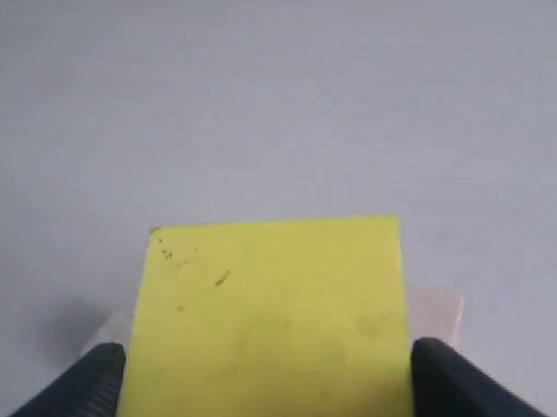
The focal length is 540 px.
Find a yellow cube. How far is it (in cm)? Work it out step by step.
Position in the image: (266, 389)
Edges: (128, 362), (409, 362)
Size in the image = 409 - 128 = 281 px
Actual size ≈ 5.7 cm
Distance from the camera = focal length × actual size / size in the image = 540 × 5.7 / 281 = 11.0 cm
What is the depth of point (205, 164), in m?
0.441
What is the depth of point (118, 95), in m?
0.516
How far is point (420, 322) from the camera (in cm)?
24.4
